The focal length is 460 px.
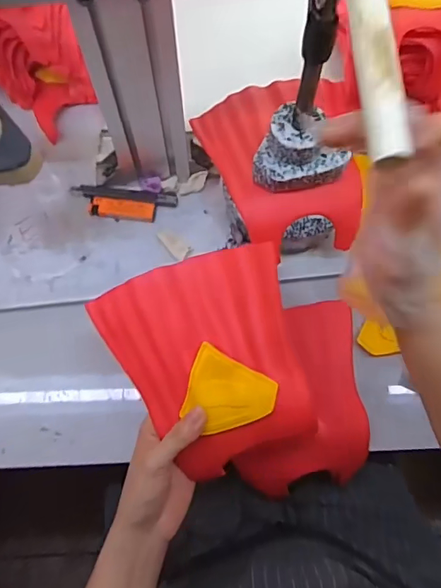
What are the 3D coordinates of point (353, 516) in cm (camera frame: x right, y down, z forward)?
(14.8, 24.7, 50.8)

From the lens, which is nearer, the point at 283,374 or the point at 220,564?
the point at 283,374

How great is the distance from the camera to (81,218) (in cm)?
56.4

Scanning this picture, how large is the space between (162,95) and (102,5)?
107 mm

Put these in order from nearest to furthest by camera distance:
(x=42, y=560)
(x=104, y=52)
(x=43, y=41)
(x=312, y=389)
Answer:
(x=104, y=52) < (x=312, y=389) < (x=43, y=41) < (x=42, y=560)

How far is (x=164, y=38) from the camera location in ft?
1.24

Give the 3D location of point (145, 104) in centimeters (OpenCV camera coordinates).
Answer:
(-7.5, -18.8, 45.2)

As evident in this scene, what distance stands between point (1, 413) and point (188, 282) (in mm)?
273

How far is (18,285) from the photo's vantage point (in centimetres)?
53.7

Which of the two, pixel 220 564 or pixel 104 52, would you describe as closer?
pixel 104 52

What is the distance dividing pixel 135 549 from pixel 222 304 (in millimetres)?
214

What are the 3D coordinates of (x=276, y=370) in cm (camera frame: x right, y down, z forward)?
(4.9, 6.7, 39.8)

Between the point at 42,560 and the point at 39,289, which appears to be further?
the point at 42,560

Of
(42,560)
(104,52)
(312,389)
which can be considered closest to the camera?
(104,52)

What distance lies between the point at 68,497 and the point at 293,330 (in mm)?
968

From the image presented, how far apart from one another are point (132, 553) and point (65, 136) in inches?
20.25

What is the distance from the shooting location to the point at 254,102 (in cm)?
52.0

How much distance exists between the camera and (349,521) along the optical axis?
1.658ft

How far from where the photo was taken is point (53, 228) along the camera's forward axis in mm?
563

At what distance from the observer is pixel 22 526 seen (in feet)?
3.75

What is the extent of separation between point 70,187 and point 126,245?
0.11 meters

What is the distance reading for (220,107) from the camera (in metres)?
0.54

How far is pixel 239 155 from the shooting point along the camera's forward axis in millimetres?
504
